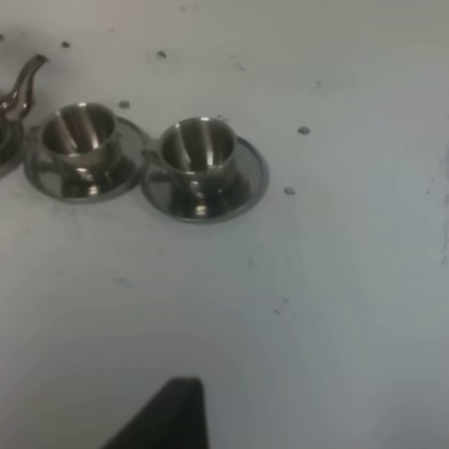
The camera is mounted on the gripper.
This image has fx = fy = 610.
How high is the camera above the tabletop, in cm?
It's 35.4 centimetres up.

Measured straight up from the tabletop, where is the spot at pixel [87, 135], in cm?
It's 2.6 centimetres up.

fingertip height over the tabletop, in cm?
I'd estimate 24.0 centimetres.

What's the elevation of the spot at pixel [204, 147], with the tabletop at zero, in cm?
Its height is 2.6 centimetres.

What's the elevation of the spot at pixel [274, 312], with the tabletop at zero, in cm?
Its height is 0.0 centimetres.

